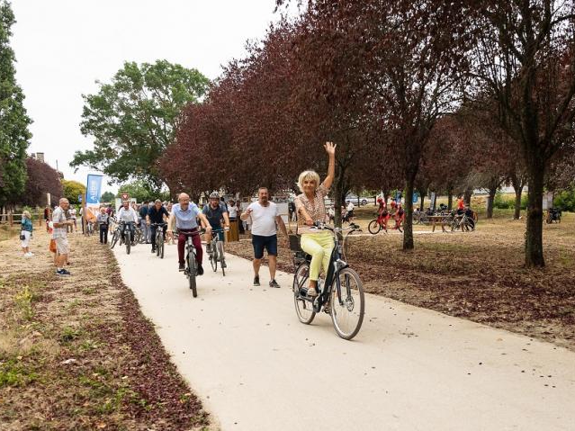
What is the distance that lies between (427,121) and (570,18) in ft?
18.8

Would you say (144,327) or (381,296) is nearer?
(144,327)

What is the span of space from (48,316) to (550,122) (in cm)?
1031

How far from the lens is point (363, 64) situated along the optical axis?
9.37 metres

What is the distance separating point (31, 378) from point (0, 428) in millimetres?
1093

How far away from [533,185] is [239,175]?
1621cm

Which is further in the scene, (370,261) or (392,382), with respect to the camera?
(370,261)

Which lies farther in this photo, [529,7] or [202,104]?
[202,104]

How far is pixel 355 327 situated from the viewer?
5726 mm

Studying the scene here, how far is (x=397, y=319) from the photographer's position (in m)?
6.74

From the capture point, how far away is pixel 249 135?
19114 millimetres

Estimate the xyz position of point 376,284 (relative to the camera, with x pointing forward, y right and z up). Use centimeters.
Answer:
(995, 170, -132)

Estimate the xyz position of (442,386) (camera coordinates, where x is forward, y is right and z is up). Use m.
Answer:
(4.20, 1.25, -1.39)

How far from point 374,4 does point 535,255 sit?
688 centimetres

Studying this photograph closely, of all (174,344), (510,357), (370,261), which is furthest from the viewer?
(370,261)

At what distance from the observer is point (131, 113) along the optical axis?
184 feet

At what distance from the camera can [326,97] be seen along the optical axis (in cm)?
958

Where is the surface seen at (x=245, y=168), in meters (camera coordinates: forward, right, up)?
(24.10, -1.91, 2.13)

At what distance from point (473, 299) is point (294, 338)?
3.52 metres

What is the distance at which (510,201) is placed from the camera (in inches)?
2025

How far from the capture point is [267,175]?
23.3 metres

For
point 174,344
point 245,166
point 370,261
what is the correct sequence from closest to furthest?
point 174,344, point 370,261, point 245,166

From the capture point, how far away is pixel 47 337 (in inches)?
256
